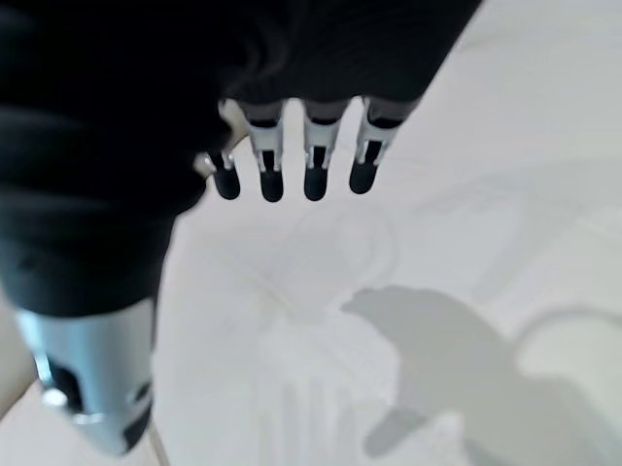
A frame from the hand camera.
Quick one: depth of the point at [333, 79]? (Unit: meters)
0.069 meters.
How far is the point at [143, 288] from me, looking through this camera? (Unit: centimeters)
6.0 centimeters.
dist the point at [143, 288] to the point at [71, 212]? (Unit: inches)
0.8 inches.
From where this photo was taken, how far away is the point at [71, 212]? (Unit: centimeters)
4.7 centimeters.
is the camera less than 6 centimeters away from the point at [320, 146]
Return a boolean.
False
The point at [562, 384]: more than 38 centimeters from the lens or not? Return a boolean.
False
